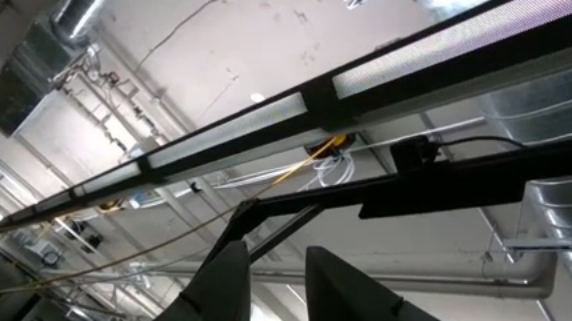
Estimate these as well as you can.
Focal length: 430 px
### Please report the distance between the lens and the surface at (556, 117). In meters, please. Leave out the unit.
1.065

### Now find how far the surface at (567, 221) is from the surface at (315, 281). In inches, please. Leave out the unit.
54.6

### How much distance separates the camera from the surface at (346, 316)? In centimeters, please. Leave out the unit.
7.6

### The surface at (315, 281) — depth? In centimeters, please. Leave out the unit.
9.1

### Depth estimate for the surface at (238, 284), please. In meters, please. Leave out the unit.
0.078

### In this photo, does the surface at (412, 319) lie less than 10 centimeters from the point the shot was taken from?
yes

